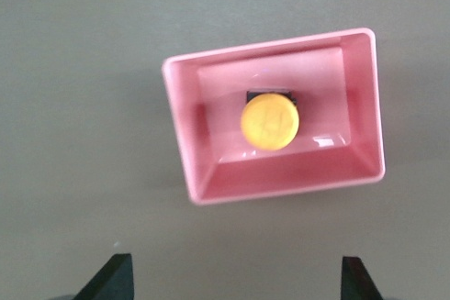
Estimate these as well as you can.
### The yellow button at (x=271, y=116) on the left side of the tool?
Nope.

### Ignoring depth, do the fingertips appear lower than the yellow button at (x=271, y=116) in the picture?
Yep.

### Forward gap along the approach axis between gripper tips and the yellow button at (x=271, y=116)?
Around 8.1 cm to go.

